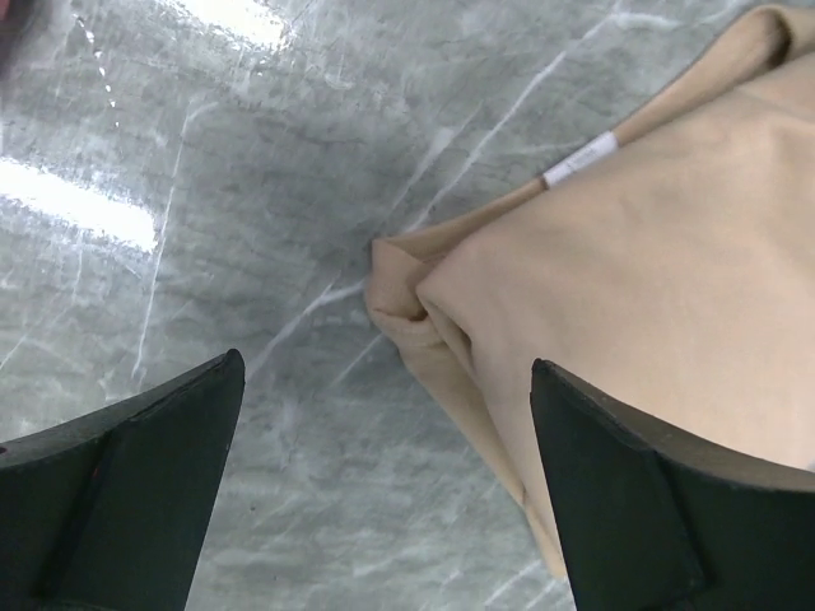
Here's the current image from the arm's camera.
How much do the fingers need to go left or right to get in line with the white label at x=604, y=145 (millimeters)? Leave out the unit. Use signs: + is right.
83
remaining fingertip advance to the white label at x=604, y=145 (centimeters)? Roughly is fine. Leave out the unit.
9
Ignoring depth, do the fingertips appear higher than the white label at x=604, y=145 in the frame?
no
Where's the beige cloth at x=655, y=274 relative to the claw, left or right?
right
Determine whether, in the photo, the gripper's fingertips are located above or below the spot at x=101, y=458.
above
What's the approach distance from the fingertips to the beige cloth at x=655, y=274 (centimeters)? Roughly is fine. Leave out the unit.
5
